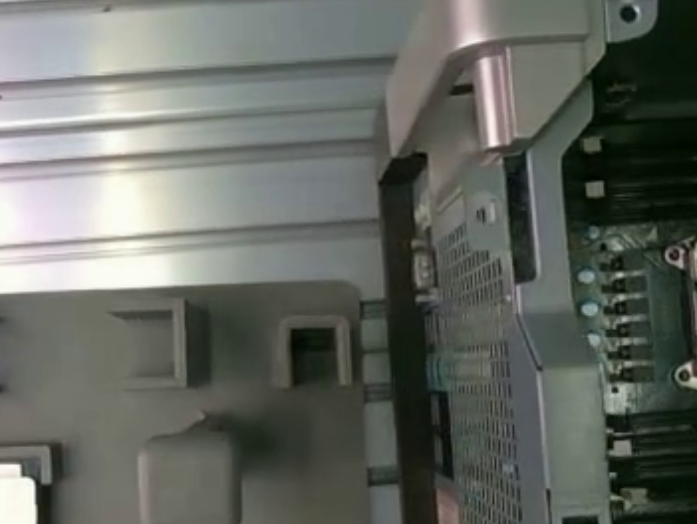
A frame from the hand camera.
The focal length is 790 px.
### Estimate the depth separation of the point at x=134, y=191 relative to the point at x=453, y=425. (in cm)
My estimate is 6.1 centimetres.

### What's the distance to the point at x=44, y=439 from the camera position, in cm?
Close to 35.0 centimetres.

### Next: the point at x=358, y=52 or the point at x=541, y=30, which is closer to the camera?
Should be the point at x=541, y=30.

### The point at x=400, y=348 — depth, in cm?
It's roughly 36.2 centimetres from the lens.

